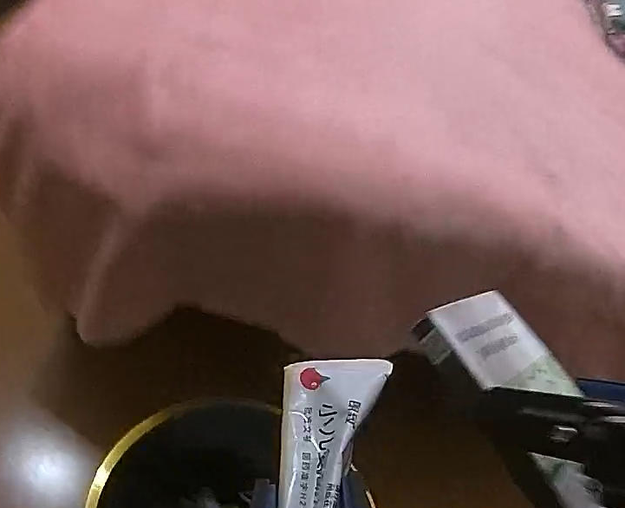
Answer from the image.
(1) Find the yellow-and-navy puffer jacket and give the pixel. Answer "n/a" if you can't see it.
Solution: n/a
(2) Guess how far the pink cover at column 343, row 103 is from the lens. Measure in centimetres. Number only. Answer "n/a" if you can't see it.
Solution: 43.5
